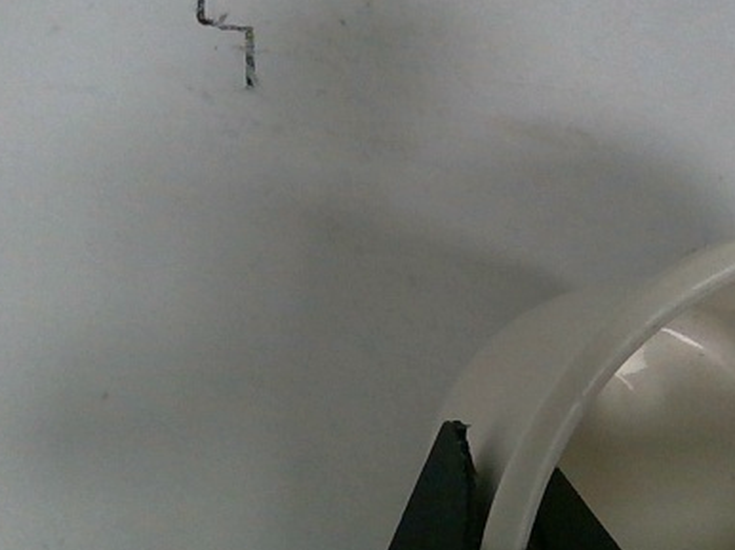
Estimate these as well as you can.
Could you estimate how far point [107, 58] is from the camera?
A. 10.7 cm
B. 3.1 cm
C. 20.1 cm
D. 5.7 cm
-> C.
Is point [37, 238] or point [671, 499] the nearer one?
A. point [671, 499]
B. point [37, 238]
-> A.
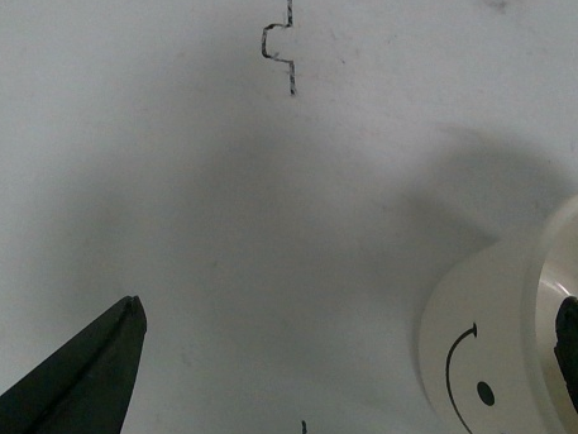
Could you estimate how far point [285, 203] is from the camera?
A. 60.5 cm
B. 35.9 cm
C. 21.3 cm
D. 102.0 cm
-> C.
